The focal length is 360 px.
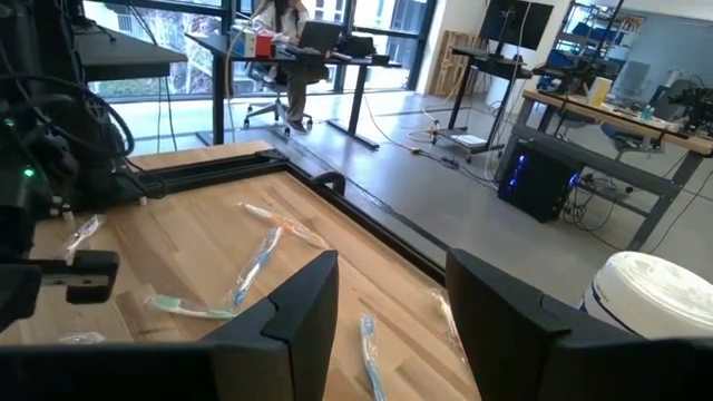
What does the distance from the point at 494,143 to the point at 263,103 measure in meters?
2.47

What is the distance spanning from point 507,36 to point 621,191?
1710 mm

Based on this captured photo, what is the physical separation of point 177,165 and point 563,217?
3.03 meters

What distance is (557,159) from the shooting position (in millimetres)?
2619

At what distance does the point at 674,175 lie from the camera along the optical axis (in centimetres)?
224.0

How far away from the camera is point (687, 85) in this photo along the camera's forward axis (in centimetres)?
222.8

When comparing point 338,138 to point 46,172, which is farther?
point 338,138

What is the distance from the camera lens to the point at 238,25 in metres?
2.32

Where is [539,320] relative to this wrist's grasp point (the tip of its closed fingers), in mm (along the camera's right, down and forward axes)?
(21, 3, -46)

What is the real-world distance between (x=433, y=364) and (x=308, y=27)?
2.77 m

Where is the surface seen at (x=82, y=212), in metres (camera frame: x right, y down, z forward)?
(-0.458, 0.019, 0.583)

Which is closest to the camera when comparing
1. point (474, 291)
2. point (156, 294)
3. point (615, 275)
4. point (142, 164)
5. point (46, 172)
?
point (474, 291)

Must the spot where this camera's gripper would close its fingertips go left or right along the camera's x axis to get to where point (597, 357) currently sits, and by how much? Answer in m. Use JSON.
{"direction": "right", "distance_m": 0.021}

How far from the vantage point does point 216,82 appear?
2.54m

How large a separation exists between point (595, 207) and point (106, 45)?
3.61 meters

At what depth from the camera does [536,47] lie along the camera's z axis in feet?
10.56

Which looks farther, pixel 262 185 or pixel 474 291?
pixel 262 185

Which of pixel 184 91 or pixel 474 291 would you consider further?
pixel 184 91

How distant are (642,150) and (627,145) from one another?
0.20m

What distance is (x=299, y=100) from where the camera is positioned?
3.06 meters

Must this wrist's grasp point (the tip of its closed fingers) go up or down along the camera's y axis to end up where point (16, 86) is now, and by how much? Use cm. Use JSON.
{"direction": "up", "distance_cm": 13.3}

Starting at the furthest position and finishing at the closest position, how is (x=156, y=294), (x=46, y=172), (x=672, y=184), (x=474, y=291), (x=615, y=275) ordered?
1. (x=672, y=184)
2. (x=156, y=294)
3. (x=46, y=172)
4. (x=615, y=275)
5. (x=474, y=291)

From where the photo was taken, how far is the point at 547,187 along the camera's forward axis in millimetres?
2718

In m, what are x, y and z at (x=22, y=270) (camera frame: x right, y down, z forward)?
(-0.264, 0.054, 0.277)

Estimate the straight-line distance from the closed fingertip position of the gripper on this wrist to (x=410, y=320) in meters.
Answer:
0.44

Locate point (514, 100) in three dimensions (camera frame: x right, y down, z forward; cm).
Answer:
(157.0, -103.4, 372.8)

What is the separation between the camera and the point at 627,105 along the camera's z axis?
7.982ft
